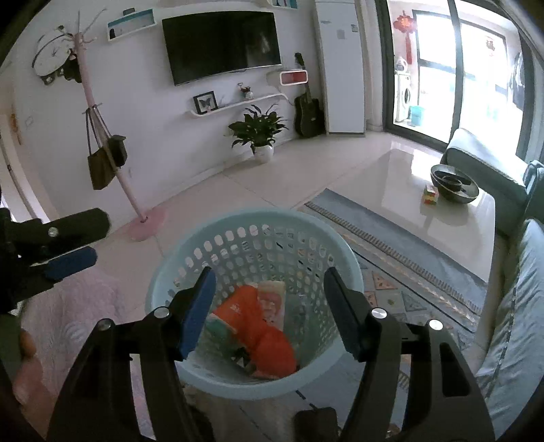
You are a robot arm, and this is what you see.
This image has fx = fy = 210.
[request] How far away from the viewer does the light blue perforated basket near (x=238, y=238) sit, in centimeters?
[reply] 33 cm
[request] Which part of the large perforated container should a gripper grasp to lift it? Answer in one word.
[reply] Rim
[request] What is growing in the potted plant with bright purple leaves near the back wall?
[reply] The potted plant near the back wall has green leaves, not purple ones.
[request] Range to the spot near (x=424, y=208), in centimeters?
[reply] 63 cm
[request] the depth at the spot near (x=269, y=337), in centimeters?
[reply] 26 cm
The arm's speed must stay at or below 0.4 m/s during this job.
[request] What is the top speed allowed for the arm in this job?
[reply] The arm may move at up to 0.4 m/s.
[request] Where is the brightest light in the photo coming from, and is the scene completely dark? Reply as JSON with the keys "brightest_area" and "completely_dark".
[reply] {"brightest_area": "the glass doorway at the upper right", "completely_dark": false}
